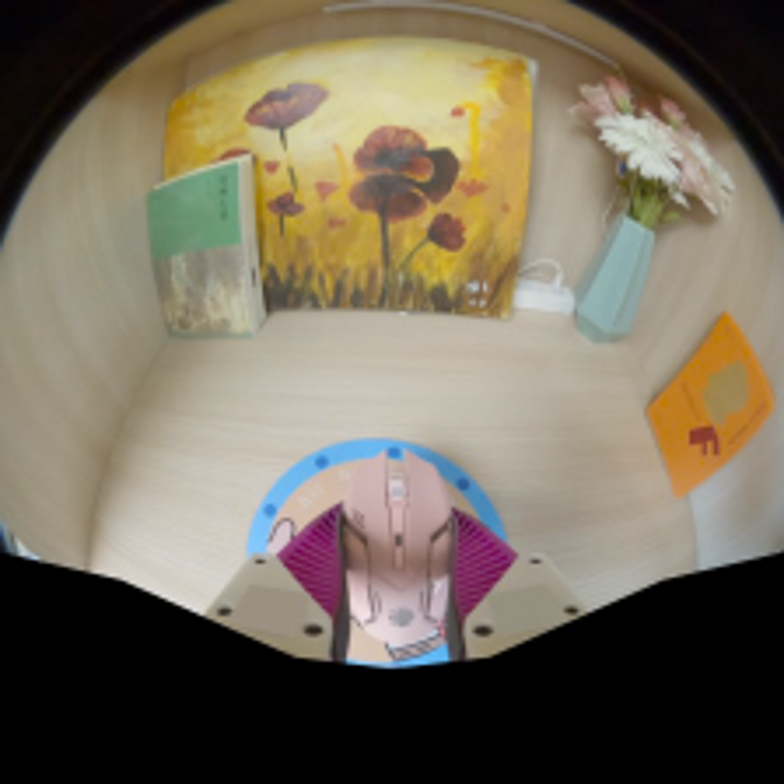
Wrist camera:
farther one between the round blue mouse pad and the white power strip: the white power strip
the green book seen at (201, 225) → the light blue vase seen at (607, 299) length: 21 in
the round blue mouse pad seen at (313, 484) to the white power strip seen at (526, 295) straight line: 15 in
